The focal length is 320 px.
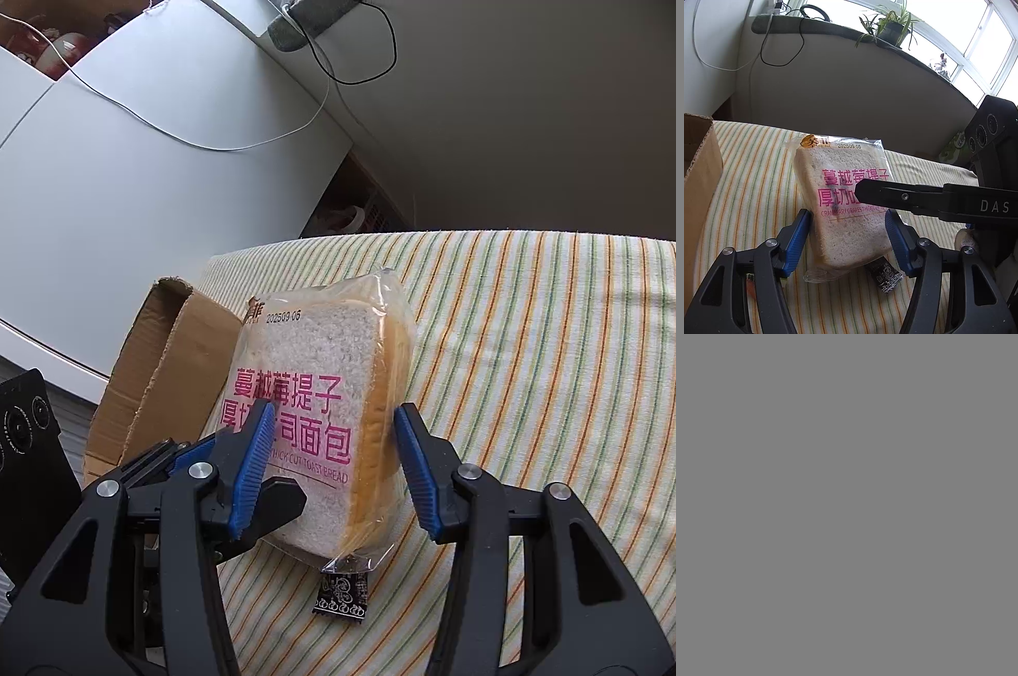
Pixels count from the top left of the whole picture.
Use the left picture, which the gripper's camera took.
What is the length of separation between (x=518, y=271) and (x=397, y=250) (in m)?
0.08

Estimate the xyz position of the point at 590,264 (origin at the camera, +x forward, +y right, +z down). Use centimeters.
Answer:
(11.1, 11.7, -3.2)

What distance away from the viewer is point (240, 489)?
7.2cm

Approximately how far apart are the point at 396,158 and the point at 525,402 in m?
0.61

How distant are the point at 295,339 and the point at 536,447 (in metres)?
0.11

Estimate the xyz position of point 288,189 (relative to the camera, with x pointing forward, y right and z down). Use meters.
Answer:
(0.520, -0.088, -0.262)

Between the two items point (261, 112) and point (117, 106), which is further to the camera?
point (261, 112)

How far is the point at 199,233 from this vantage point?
429 millimetres

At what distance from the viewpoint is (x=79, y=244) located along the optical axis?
307mm

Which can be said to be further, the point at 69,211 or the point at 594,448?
the point at 69,211

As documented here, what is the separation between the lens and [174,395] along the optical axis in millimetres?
218

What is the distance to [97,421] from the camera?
30.7cm

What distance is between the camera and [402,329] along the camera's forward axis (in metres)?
0.12

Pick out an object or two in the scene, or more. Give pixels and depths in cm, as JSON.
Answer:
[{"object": "striped cloth", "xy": [562, 338], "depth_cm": 11.1}]

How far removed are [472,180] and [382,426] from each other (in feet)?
1.96

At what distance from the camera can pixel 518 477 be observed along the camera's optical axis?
0.10 meters

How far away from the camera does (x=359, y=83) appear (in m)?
0.42

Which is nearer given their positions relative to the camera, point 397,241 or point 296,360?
point 296,360
